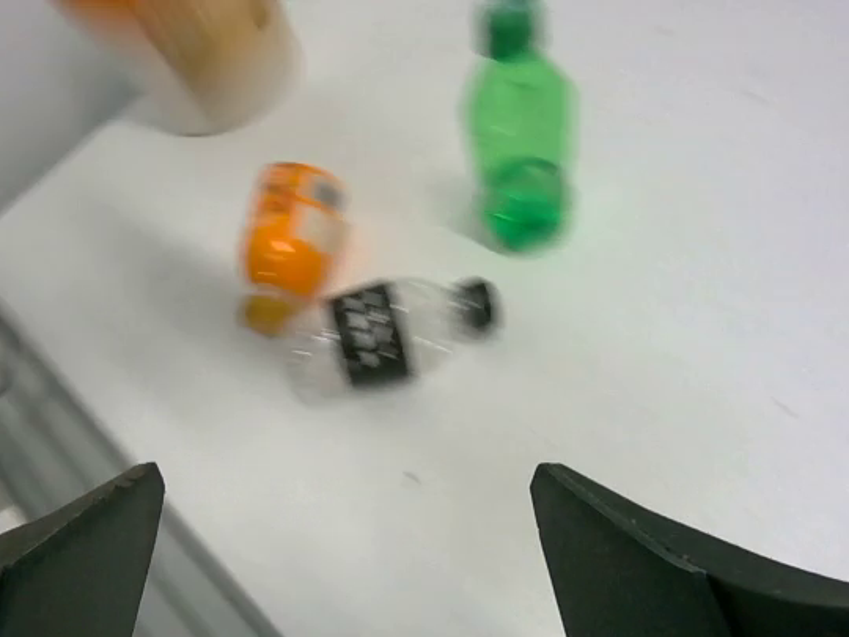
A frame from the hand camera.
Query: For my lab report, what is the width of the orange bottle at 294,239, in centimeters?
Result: About 6.3 centimeters across.
